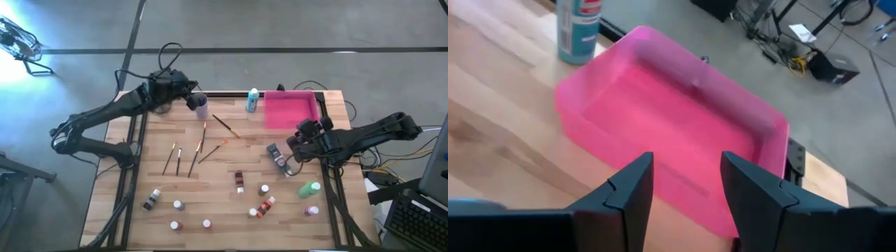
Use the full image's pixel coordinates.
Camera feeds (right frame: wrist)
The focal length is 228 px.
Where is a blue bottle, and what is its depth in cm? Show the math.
Pixel: (579, 28)
Edge pixels: (556, 33), (598, 33)
Span in the image = 598 − 556 = 42 px
Actual span ≈ 5.1 cm
Depth = focal length × actual span ÷ span in the image = 228 × 5.1 ÷ 42 = 27.7 cm
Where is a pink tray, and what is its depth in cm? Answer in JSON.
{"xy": [679, 133], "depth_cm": 32.0}
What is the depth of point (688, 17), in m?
2.285
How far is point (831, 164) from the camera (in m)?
1.796
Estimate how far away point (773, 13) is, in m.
2.760
